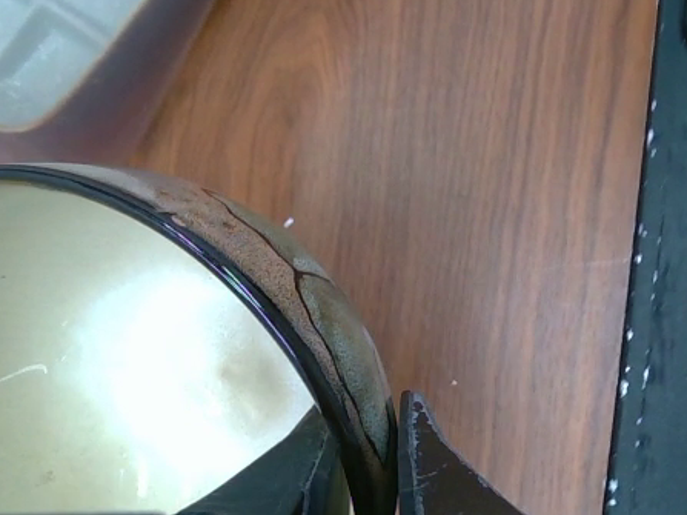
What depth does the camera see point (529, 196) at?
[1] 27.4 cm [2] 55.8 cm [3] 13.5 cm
[1]

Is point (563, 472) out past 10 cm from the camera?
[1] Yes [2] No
[1]

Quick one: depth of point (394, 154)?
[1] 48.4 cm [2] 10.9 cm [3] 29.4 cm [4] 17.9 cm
[3]

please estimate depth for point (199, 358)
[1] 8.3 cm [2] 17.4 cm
[2]

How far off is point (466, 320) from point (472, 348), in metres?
0.013 m.

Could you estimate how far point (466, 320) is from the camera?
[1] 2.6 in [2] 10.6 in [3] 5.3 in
[2]

